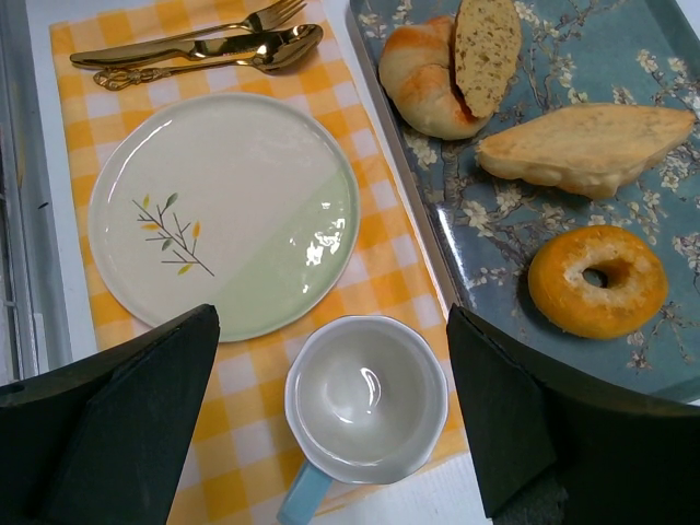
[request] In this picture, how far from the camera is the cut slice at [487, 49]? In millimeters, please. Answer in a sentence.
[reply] In this image, the depth of the cut slice at [487, 49] is roughly 339 mm.
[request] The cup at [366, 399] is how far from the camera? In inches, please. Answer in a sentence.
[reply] The cup at [366, 399] sits 12.0 in from the camera.
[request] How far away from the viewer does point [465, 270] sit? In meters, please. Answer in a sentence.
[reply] The camera is separated from point [465, 270] by 0.346 m.
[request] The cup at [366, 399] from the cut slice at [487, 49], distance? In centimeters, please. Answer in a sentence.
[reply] Measured in 3D, the distance from the cup at [366, 399] to the cut slice at [487, 49] is 28.7 cm.
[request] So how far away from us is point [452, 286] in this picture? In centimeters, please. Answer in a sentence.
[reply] Along the camera's viewing axis, point [452, 286] is 33.5 cm out.
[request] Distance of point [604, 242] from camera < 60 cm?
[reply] Yes
